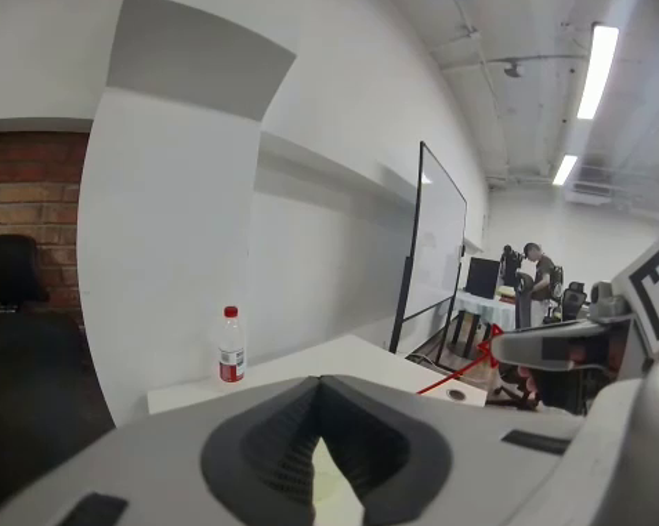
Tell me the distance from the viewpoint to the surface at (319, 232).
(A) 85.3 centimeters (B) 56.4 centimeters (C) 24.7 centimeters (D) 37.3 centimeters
A
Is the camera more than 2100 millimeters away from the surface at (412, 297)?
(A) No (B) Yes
A
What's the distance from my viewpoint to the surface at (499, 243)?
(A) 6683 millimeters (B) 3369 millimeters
B
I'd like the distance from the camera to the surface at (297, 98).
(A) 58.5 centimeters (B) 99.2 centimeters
A
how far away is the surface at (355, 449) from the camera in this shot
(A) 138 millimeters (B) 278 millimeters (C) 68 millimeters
C
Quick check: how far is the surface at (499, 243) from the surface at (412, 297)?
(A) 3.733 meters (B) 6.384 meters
A
